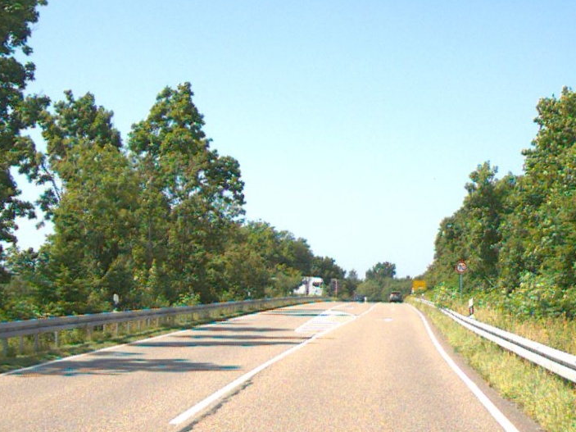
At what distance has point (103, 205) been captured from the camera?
58688mm

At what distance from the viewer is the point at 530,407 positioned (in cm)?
1633

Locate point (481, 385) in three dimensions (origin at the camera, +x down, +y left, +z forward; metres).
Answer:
(2.60, -3.11, 21.04)

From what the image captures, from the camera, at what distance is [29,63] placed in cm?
5117

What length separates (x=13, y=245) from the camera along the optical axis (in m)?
41.5

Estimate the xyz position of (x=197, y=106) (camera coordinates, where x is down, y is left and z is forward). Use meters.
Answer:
(-6.13, 5.35, 80.10)

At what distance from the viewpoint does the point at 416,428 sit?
581 inches

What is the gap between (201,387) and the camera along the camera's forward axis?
2052cm

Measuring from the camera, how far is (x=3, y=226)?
4132 centimetres

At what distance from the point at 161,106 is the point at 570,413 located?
223 feet

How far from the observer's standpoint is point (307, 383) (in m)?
21.7

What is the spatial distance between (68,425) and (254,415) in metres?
2.32

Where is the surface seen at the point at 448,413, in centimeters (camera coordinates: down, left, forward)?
(237, -202, 1650)

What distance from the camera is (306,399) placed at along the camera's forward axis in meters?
18.2

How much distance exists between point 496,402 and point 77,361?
11.8 meters
